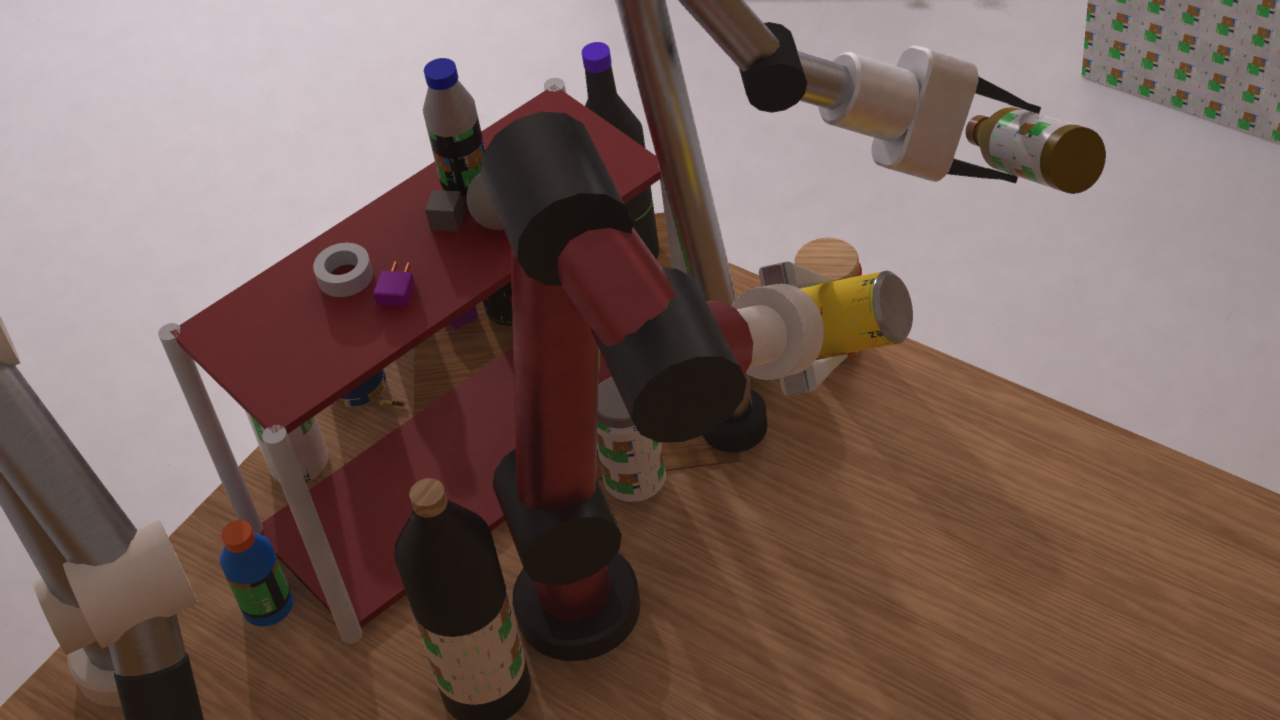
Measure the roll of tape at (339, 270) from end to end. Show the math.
Physical size: about 5.2 cm
Edge pixels: (316, 278), (369, 261)
Apparent size = sqrt((369 - 316)^2 + (278 - 261)^2) = 56 px
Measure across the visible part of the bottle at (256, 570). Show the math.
Physical size: about 5.2 cm
Edge pixels: (229, 583), (278, 561)
Apparent size = sqrt((278 - 229)^2 + (583 - 561)^2) = 54 px
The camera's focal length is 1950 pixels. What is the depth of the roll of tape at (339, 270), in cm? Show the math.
Distance = focal length * physical size / apparent size = 1950 * 5.2 / 56 = 181.1 cm
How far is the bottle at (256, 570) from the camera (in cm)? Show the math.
Distance = focal length * physical size / apparent size = 1950 * 5.2 / 54 = 187.8 cm
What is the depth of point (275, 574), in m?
1.930
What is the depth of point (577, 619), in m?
1.889
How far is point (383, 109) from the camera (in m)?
3.729
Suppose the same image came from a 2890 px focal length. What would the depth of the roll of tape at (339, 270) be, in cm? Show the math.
Distance = focal length * physical size / apparent size = 2890 * 5.2 / 56 = 268.4 cm
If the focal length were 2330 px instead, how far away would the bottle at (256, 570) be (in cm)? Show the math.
Distance = focal length * physical size / apparent size = 2330 * 5.2 / 54 = 224.4 cm
